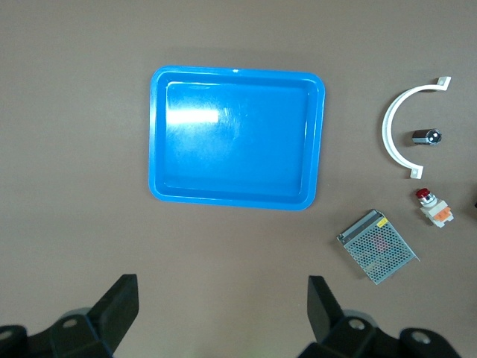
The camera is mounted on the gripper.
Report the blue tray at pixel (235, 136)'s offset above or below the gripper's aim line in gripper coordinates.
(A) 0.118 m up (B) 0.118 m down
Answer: (A)
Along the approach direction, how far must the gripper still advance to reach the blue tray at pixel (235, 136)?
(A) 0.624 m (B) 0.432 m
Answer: (B)
